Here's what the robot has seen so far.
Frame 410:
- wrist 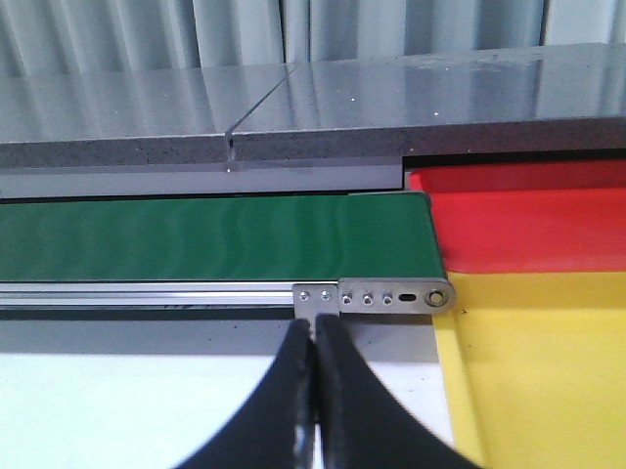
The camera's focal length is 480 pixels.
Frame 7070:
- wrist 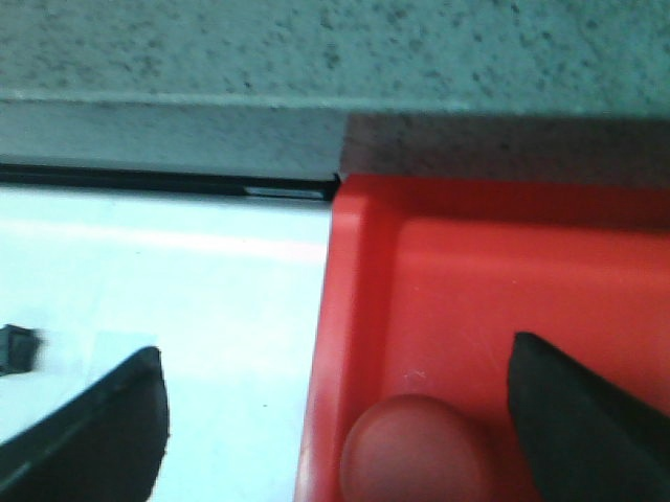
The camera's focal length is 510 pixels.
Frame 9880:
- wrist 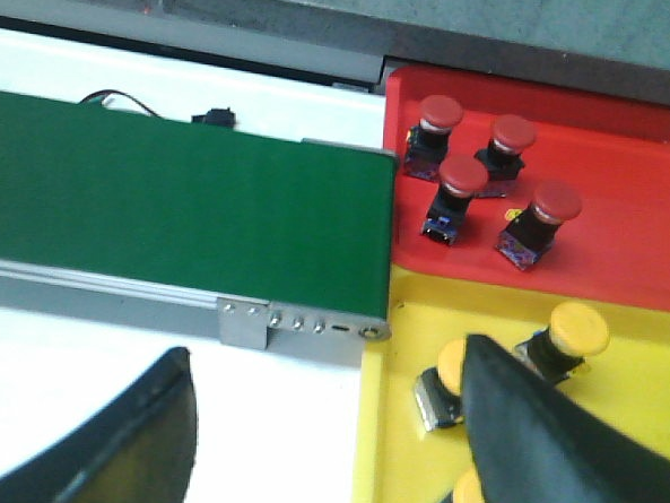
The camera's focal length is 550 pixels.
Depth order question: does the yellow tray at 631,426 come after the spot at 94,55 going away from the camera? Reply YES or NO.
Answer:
NO.
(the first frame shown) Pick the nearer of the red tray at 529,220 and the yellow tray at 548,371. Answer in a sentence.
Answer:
It's the yellow tray.
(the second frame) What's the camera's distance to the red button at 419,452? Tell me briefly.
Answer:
Roughly 130 millimeters.
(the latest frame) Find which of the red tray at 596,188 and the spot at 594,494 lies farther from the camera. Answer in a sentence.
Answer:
It's the red tray at 596,188.
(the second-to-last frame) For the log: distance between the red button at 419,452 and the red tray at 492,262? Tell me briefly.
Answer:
About 109 millimeters.
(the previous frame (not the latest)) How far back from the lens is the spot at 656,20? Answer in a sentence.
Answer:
Its depth is about 136 millimeters.
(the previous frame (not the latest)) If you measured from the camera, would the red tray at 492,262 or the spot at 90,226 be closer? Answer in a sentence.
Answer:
It's the red tray at 492,262.
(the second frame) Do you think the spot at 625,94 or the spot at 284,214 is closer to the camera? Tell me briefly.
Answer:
Closer: the spot at 625,94
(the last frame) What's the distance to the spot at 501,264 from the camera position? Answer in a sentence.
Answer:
The depth is 473 millimeters.
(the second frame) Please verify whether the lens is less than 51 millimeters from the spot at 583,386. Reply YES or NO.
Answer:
NO.
